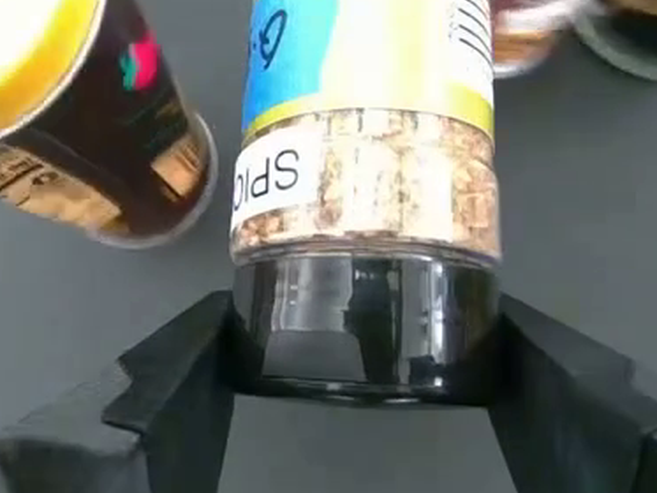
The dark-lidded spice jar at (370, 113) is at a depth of 0.086 meters.
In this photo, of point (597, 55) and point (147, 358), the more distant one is point (597, 55).
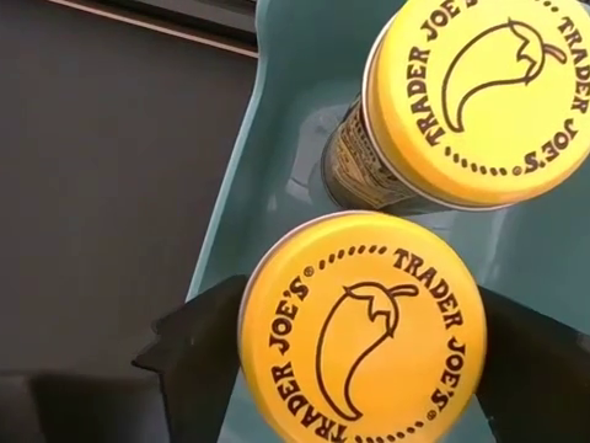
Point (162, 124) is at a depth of 0.179 meters.
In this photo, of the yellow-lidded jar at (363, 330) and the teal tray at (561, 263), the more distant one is the teal tray.
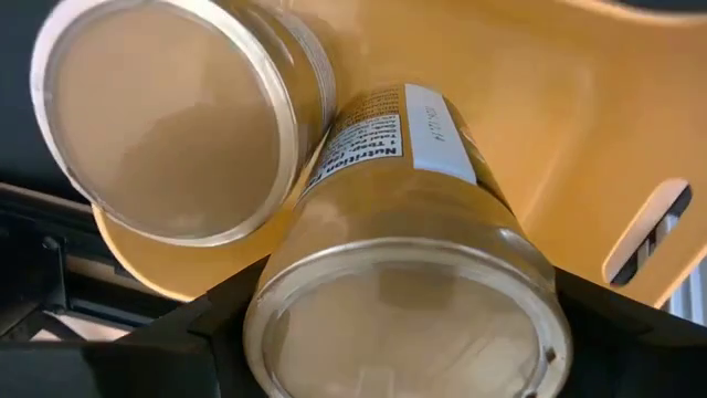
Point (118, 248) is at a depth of 0.142 meters.
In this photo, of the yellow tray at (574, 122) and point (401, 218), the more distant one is the yellow tray at (574, 122).
